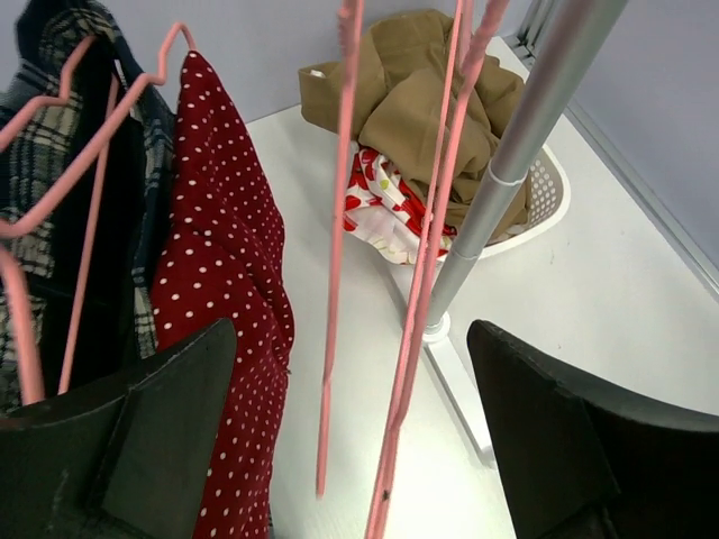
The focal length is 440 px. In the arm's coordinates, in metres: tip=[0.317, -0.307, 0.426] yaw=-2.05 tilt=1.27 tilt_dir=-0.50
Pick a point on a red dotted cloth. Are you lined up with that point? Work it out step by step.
Red dotted cloth: at (220, 263)
Spot straight below the gripper: (341, 424)
Gap right in the image ≈ -0.075 m
Gap up in the image ≈ 0.064 m
Image right, in the arm's axes = (cos(yaw), sin(yaw)) = (cos(-2.05), sin(-2.05)) = (-0.461, -0.887)
Image up, in the arm's axes = (-sin(yaw), cos(yaw)) = (0.887, -0.461)
Move = gap right · image right + gap up · image up = -0.075 · (-0.461, -0.887) + 0.064 · (0.887, -0.461) = (0.091, 0.037) m
Goal = tip + move = (0.317, -0.307) + (0.091, 0.037) = (0.408, -0.270) m
Length of the move = √(0.091² + 0.037²) = 0.098 m
Lined up (within 0.02 m)? 0.098 ≥ 0.02, so no
